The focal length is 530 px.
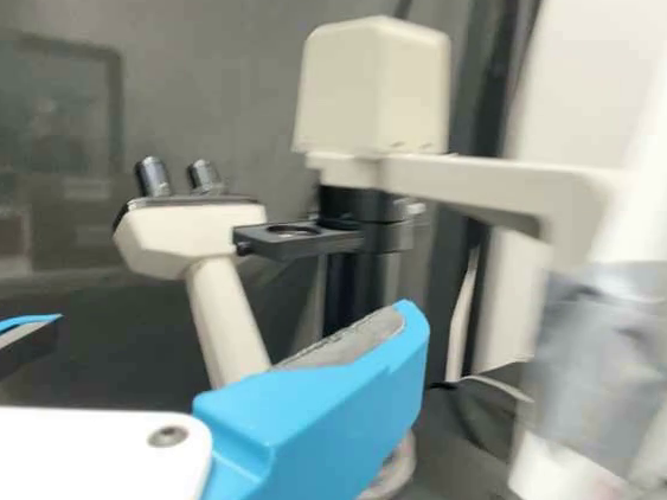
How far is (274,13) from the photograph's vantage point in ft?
2.209

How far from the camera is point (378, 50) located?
10.01 inches

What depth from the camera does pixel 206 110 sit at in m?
0.648

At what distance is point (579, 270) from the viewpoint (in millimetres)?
186

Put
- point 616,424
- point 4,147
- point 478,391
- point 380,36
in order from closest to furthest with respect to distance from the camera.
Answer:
1. point 616,424
2. point 380,36
3. point 4,147
4. point 478,391

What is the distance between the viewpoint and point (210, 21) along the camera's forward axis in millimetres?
628

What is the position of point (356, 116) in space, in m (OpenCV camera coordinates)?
(0.011, -0.067, 0.266)

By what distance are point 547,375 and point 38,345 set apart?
320 mm

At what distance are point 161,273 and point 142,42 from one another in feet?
0.948

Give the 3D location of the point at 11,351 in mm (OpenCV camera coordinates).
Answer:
(-192, 60, 321)

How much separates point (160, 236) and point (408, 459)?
0.833 feet

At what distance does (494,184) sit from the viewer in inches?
8.72

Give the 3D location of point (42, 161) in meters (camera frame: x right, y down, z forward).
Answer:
(-0.301, -0.091, 0.555)

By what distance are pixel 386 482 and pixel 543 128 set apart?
0.747 m

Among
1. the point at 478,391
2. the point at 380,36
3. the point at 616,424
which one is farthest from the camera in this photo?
the point at 478,391

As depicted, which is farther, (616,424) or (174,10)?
(174,10)

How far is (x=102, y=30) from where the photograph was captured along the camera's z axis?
1.850 ft

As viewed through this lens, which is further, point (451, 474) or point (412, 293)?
point (412, 293)

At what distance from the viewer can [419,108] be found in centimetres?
27.7

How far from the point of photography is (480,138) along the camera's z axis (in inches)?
37.84

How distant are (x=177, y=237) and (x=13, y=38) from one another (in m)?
0.277

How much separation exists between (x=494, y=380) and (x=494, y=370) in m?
0.060

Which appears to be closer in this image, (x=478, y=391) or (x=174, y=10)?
(x=174, y=10)
